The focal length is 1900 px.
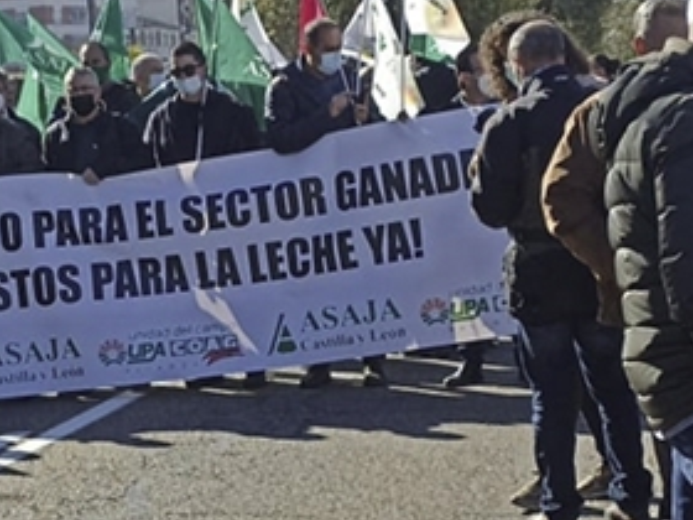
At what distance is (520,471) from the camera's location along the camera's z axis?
8471 millimetres

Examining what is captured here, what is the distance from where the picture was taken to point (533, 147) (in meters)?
6.95

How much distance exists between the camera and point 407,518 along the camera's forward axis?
24.9 ft

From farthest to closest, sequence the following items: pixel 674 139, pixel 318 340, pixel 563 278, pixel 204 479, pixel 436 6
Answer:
pixel 436 6 → pixel 318 340 → pixel 204 479 → pixel 563 278 → pixel 674 139

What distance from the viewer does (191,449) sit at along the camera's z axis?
933 centimetres

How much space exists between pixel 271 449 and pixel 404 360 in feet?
10.4

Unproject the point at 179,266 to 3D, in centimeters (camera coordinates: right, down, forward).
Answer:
(-99, 4, 1125)

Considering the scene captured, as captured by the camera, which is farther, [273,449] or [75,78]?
[75,78]

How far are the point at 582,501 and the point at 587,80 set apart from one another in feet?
5.71

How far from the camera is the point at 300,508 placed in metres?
7.85

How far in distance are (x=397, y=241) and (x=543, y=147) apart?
4310mm

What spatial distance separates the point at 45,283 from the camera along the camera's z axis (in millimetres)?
11187

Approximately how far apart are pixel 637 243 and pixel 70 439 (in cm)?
604

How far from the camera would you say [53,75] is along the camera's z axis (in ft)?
56.0

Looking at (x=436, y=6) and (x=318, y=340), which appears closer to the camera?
(x=318, y=340)

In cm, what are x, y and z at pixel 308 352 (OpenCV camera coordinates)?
(-23, 54, 1110)

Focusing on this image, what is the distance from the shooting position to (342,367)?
476 inches

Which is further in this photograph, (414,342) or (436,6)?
(436,6)

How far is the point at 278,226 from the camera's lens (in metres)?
11.2

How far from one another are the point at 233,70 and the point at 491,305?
448 cm

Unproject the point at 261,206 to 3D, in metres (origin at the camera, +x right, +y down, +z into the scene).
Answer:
(-0.51, -0.32, 11.25)

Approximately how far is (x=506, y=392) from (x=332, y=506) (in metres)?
3.05

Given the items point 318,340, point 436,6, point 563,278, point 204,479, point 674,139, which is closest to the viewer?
point 674,139
